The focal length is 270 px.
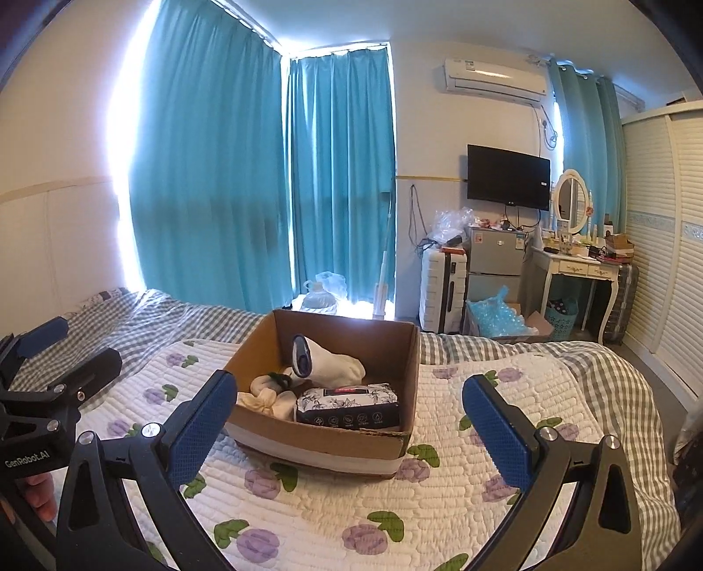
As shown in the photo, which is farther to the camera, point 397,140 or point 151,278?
point 397,140

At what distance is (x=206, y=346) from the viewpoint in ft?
1.67

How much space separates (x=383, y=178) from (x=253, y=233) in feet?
3.71

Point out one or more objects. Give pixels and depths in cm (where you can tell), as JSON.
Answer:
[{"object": "dark cuff", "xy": [301, 357], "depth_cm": 31.1}, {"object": "bed stand teal curtains", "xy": [264, 175], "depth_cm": 182.7}, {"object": "wardrobe", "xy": [663, 246]}, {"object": "dressing table", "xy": [580, 268], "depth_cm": 139.4}, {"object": "water jug", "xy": [318, 298]}, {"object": "dark floral tissue pack", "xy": [349, 406], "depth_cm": 27.3}]

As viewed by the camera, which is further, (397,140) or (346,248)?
(346,248)

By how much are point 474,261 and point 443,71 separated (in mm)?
1596

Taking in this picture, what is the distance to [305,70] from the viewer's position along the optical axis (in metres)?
1.82

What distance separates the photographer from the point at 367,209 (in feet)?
7.12

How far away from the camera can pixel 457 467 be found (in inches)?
10.64

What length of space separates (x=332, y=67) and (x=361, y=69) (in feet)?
0.85

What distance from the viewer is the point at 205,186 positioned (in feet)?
4.13

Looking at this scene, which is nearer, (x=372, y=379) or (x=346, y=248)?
(x=372, y=379)

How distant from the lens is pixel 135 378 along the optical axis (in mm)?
368

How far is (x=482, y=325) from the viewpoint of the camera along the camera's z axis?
4.525 ft

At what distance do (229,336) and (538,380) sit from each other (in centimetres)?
60.3

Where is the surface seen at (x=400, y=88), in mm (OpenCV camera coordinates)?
(406, -1668, 1698)

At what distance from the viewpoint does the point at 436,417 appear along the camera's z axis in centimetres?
35.6

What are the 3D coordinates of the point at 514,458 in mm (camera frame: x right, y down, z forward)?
(51, 50, 61)
